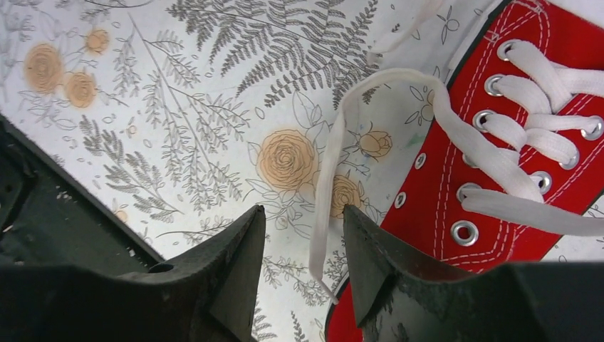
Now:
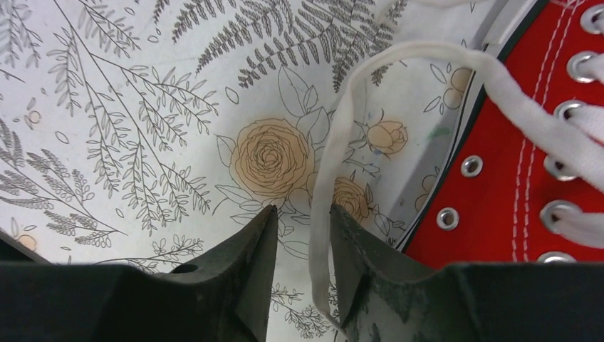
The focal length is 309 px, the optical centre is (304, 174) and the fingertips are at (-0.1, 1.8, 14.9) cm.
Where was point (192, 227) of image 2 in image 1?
[228, 210]
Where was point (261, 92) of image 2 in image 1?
[280, 111]
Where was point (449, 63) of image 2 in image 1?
[424, 85]
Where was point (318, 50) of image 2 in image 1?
[322, 79]
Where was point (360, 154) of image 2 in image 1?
[353, 157]
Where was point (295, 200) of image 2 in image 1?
[304, 192]
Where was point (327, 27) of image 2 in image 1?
[329, 61]
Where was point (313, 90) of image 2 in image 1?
[318, 108]
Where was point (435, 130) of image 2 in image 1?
[414, 137]
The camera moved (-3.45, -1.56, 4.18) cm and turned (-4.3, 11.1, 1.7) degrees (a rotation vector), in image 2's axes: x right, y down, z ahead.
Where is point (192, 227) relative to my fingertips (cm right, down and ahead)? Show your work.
In image 1: (228, 210)
Lens distortion: small
Corrected for the turn = (228, 210) rotated by (4.3, -11.1, -1.7) degrees = (162, 192)
Shift in y = 192 - 227 = -35 px
Pixels from centre = 192 - 174 = 18 px
Depth = (focal length * move down - pixels from centre * move ahead) / shift = (309 * (-1.56) - 18 * 4.18) / (-35) = (-482.04 - 75.24) / (-35) = -557.28 / (-35) = 15.9 cm
Right of the camera = (x - centre x) * depth / focal length = (192 - 304) * 15.9 / 309 = -5.8 cm
Down from the camera = (y - centre y) * depth / focal length = (227 - 174) * 15.9 / 309 = 2.7 cm
From the fingertips = (right, down, depth) - fingertips = (-5.8, 2.7, 15.9) - (-0.1, 1.8, 14.9) = (-5.7, 0.9, 1.0) cm
If I closed now, would that point be between the fingertips? no
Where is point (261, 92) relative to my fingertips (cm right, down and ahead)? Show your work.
In image 1: (280, 111)
Lens distortion: small
Corrected for the turn = (280, 111) rotated by (4.3, -11.1, -1.7) degrees = (215, 85)
Shift in x = 215 - 261 = -46 px
Pixels from centre = 215 - 304 = -89 px
Depth = (focal length * move right - pixels from centre * move ahead) / shift = (309 * (-3.45) - (-89) * 4.18) / (-46) = (-1066.05 - (-372.02)) / (-46) = -694.03 / (-46) = 15.1 cm
Right of the camera = (x - centre x) * depth / focal length = (261 - 304) * 15.1 / 309 = -2.1 cm
Down from the camera = (y - centre y) * depth / focal length = (92 - 174) * 15.1 / 309 = -4.0 cm
From the fingertips = (right, down, depth) - fingertips = (-2.1, -4.0, 15.1) - (-0.1, 1.8, 14.9) = (-2.0, -5.8, 0.2) cm
If I closed now, would that point be between the fingertips? no
